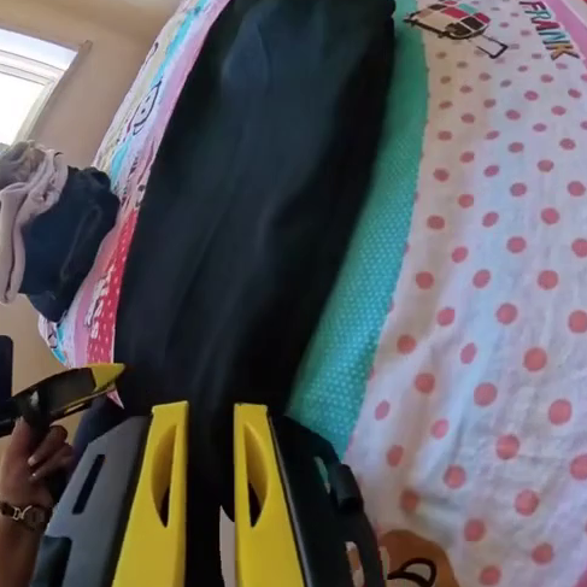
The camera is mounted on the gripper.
(1) Tell me the depth offset from the spot at pixel x=441, y=458 to the spot at pixel x=370, y=192.
Solution: 7.5 centimetres
(2) The spot at pixel x=352, y=365 is how far from the camera?
Solution: 13.6 centimetres
(3) Give me the depth of the spot at pixel x=438, y=217.
Solution: 14.5 centimetres
(4) Which is closer to where the photo was taken from, the spot at pixel x=93, y=240 or the spot at pixel x=382, y=430?
Solution: the spot at pixel x=382, y=430
